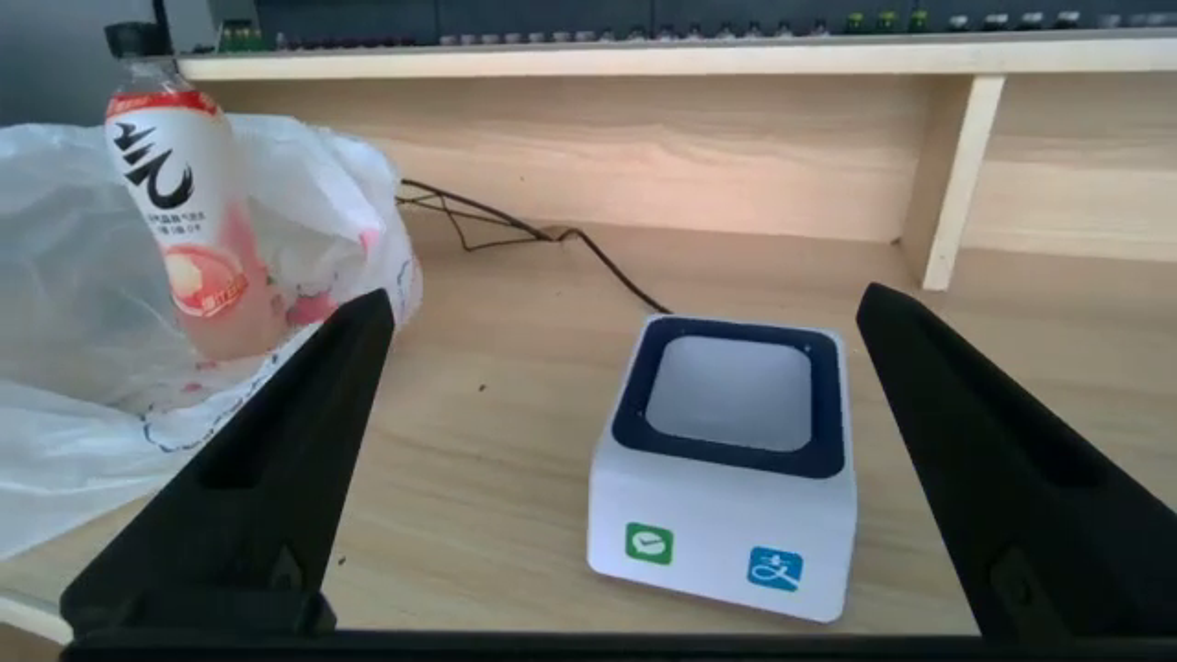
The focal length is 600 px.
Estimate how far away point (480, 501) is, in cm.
28.1
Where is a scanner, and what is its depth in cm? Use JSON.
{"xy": [725, 467], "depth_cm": 21.0}
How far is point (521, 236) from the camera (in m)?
0.581
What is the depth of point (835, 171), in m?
0.513
